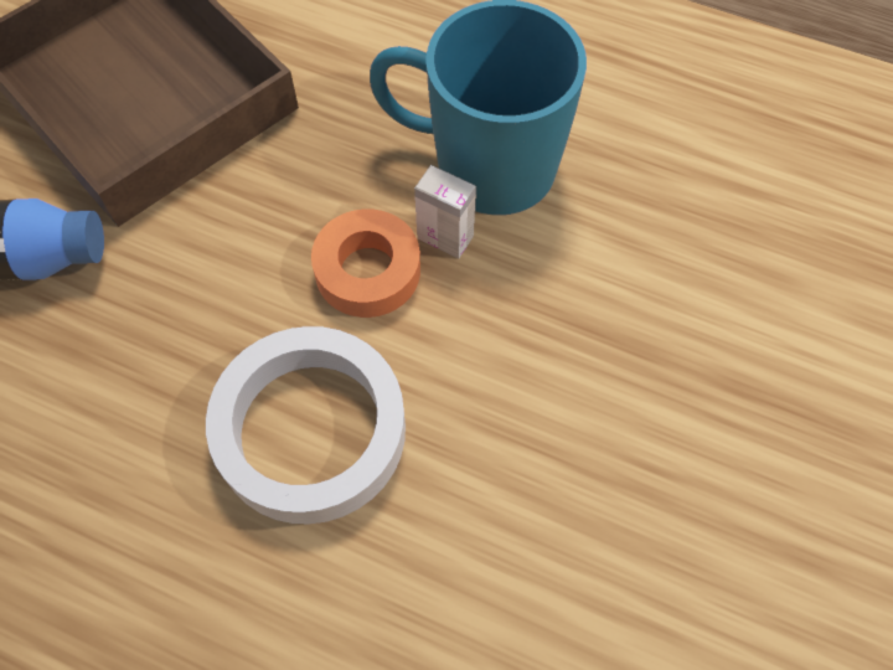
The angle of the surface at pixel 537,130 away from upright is 2 deg.
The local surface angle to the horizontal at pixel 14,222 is 8 deg.
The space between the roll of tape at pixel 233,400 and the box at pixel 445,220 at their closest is 8 centimetres.
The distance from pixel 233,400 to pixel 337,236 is 12 centimetres.
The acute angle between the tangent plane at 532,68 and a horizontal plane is 86 deg.
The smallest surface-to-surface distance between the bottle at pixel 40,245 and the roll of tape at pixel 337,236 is 12 centimetres.
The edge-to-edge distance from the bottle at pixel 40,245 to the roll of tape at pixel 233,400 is 11 centimetres.
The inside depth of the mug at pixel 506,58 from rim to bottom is 9 centimetres.
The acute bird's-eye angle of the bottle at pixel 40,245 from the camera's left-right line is 3 deg.
